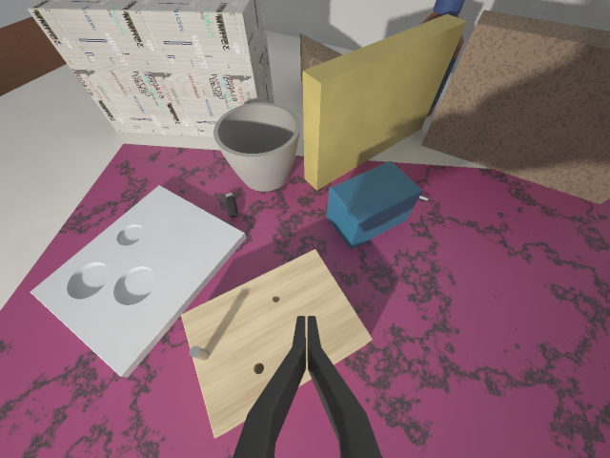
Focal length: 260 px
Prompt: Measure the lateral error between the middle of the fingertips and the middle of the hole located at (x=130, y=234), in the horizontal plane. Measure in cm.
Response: roughly 20.8 cm

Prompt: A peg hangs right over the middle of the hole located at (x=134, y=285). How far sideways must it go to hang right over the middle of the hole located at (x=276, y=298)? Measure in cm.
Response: roughly 13.3 cm

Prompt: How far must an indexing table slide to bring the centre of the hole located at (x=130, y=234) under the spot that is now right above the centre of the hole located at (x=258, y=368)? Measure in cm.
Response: roughly 19.0 cm

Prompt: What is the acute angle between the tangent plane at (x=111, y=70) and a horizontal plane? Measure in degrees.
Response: roughly 90 deg

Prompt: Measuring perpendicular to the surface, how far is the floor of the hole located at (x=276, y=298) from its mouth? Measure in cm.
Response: roughly 0.4 cm

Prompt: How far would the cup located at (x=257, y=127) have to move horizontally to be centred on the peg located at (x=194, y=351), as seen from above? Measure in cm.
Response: roughly 20.9 cm

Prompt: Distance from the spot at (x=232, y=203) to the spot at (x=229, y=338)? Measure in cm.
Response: roughly 14.6 cm

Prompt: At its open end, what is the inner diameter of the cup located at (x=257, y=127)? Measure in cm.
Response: roughly 8.0 cm

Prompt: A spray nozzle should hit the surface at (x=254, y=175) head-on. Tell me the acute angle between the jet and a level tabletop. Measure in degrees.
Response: roughly 13 deg

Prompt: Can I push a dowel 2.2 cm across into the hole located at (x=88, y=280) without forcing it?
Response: yes

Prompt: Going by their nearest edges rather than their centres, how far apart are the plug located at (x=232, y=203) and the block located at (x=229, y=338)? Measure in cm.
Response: roughly 8.8 cm

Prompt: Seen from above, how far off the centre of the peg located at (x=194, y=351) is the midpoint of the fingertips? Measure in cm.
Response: roughly 7.4 cm

